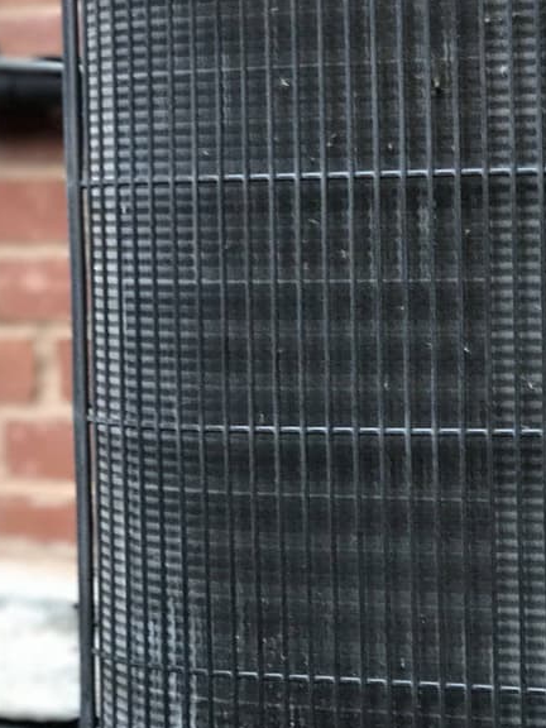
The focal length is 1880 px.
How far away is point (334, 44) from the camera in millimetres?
1092

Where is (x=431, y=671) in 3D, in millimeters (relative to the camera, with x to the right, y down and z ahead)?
(93, 181, 1112)

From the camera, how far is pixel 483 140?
1.06 meters

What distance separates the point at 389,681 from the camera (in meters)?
1.12

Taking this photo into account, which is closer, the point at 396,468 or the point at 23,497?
the point at 396,468

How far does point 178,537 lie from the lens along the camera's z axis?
117 centimetres

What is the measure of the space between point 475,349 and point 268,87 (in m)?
0.20

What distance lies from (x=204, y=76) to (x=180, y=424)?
213 mm

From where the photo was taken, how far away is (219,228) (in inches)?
44.6

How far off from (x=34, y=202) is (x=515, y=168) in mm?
1065

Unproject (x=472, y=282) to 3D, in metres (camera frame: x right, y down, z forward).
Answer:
(0.11, -0.05, 1.07)

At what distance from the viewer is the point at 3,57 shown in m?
2.02

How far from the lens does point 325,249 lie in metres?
1.11

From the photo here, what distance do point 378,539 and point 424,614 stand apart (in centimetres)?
5

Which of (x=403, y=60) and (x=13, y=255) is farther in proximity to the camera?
(x=13, y=255)

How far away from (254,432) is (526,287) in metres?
0.19

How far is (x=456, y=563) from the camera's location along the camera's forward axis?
1.10m

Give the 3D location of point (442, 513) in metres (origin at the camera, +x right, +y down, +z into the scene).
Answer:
(0.10, 0.09, 1.10)

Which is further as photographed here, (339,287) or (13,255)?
(13,255)

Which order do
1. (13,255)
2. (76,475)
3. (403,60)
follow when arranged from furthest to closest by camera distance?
(13,255) → (76,475) → (403,60)

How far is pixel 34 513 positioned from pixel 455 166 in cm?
112

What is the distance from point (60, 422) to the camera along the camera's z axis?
6.74ft

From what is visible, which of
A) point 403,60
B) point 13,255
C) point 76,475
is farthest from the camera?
point 13,255
